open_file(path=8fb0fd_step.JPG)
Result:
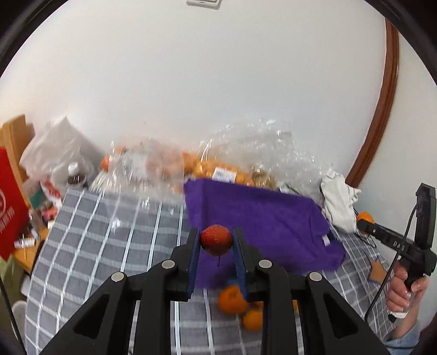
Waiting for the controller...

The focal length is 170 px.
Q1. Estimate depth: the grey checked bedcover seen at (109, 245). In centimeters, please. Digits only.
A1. 22

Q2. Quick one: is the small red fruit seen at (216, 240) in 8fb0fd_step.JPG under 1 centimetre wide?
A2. no

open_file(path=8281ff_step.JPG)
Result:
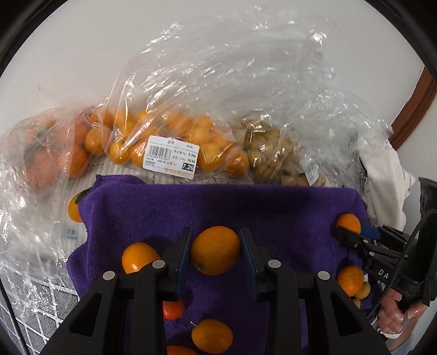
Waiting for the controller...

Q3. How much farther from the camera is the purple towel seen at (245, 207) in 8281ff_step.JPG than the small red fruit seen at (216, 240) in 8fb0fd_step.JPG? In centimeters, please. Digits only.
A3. 5

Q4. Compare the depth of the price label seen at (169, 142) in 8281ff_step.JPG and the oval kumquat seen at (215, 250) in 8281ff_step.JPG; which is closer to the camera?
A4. oval kumquat

